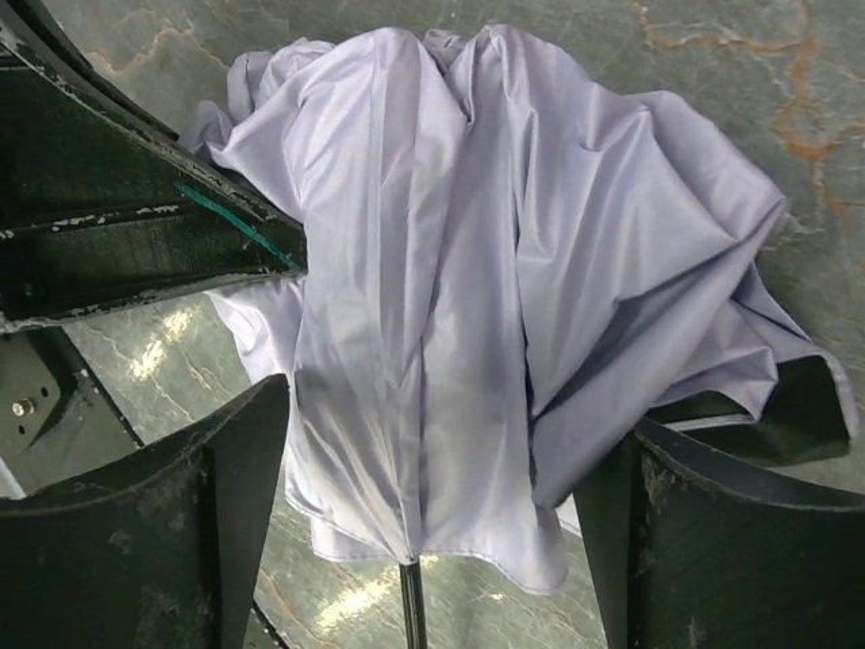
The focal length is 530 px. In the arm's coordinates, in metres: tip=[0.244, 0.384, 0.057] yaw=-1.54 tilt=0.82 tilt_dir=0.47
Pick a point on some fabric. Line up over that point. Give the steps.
Fabric: at (533, 239)
Spot straight below the gripper: (422, 389)
Gap right in the image ≈ 0.035 m
Gap up in the image ≈ 0.042 m
Image right, in the arm's axes = (cos(yaw), sin(yaw)) = (cos(-1.54), sin(-1.54)) = (0.031, -1.000)
Image up, in the arm's axes = (-sin(yaw), cos(yaw)) = (1.000, 0.031)
Move = gap right × image right + gap up × image up = 0.035 × (0.031, -1.000) + 0.042 × (1.000, 0.031) = (0.043, -0.034) m
Goal = tip + move = (0.244, 0.384) + (0.043, -0.034) = (0.287, 0.350) m
Distance to move = √(0.043² + (-0.034)²) = 0.055 m
Already lined up (within 0.02 m)? 0.055 ≥ 0.02, so no
